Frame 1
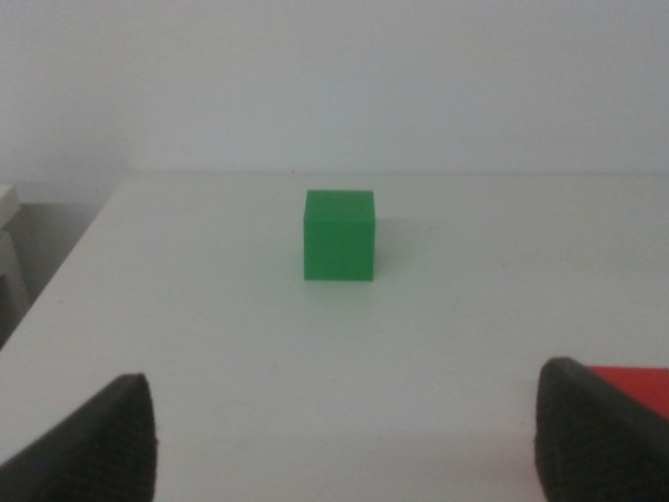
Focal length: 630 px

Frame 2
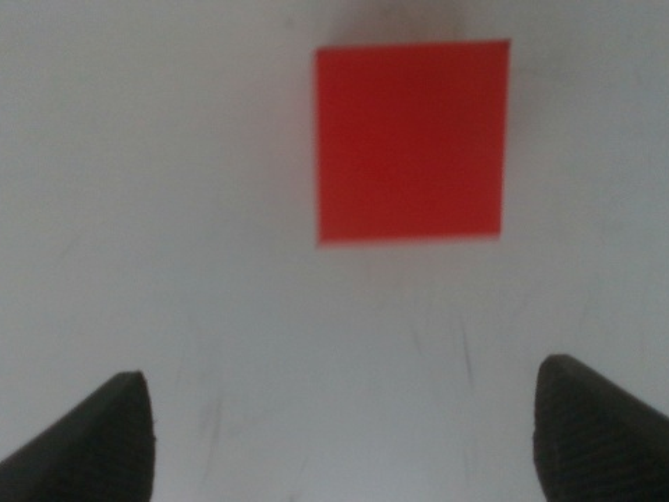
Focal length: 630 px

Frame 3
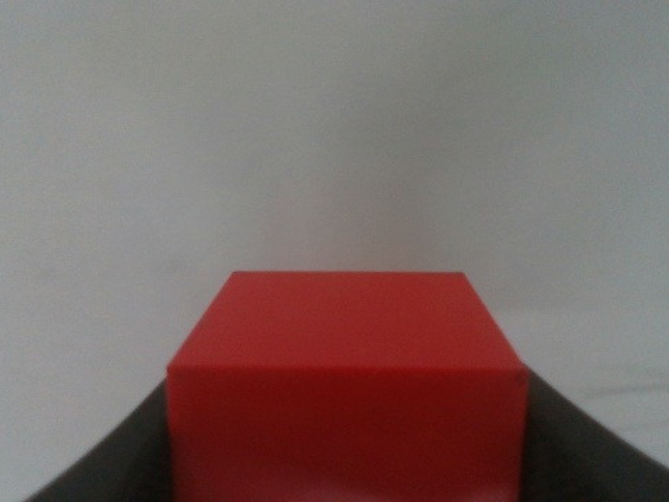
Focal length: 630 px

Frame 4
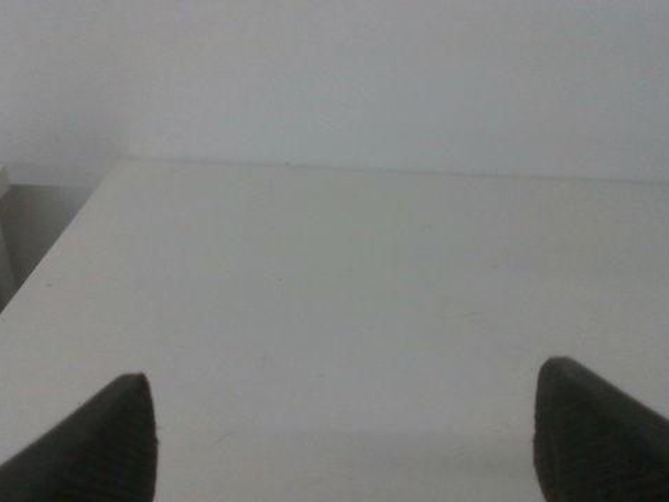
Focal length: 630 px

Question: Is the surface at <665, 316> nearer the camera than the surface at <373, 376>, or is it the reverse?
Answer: The surface at <373, 376>

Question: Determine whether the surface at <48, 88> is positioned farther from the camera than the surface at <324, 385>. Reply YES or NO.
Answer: YES

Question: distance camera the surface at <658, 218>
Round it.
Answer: About 60 centimeters

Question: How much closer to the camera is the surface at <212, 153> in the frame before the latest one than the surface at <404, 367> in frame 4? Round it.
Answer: 23 centimeters

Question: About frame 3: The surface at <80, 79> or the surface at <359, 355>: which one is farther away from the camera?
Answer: The surface at <80, 79>

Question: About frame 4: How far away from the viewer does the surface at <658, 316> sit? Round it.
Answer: About 45 centimeters

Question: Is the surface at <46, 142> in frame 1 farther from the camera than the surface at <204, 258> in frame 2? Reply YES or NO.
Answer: YES

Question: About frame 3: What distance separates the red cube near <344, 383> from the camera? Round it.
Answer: About 9 centimeters

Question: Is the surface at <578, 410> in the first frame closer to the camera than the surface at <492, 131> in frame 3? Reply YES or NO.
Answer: YES

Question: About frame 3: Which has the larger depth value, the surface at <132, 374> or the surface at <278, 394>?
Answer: The surface at <132, 374>

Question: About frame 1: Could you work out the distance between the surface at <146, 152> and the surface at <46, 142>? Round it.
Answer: About 10 centimeters

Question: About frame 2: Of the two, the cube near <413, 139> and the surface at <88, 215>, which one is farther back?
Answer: The surface at <88, 215>

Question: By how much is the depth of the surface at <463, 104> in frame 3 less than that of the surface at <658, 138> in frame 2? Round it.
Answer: 6 centimeters

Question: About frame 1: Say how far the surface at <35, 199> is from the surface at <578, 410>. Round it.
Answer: About 67 centimeters

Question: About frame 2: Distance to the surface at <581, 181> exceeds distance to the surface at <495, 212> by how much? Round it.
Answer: About 5 centimeters

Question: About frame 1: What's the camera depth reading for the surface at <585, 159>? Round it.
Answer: About 63 centimeters

